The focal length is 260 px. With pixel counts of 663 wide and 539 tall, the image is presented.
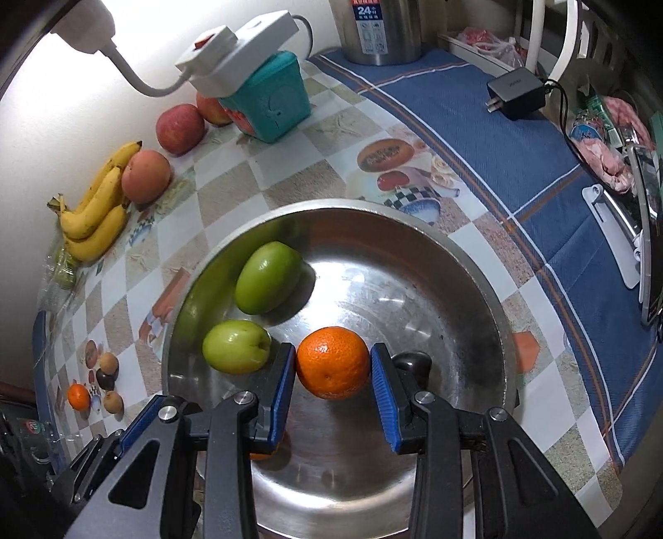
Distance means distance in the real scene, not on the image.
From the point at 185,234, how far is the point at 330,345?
0.206 meters

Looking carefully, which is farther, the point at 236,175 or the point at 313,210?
the point at 236,175

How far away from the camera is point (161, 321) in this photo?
0.207 meters

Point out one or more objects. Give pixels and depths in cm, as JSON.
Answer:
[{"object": "round stainless-steel bowl", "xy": [477, 290], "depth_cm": 12.6}]

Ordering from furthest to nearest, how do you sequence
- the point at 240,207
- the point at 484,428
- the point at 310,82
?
the point at 310,82, the point at 240,207, the point at 484,428

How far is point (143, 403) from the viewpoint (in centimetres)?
18.9

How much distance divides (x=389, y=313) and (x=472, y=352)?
0.061 m

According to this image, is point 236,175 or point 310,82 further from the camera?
point 310,82

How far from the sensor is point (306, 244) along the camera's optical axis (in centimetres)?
18.2

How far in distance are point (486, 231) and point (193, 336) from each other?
0.238m

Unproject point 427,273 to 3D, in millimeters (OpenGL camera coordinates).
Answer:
(62, 8, -152)

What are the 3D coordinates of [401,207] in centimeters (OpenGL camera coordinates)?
(5.5, 5.9, -18.3)

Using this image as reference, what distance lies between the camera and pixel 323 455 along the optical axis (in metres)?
0.146

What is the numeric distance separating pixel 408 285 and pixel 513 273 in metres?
0.083

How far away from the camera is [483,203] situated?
0.561 feet

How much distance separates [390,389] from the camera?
8.5 centimetres

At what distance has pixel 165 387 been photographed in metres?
0.152

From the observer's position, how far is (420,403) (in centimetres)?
7.5
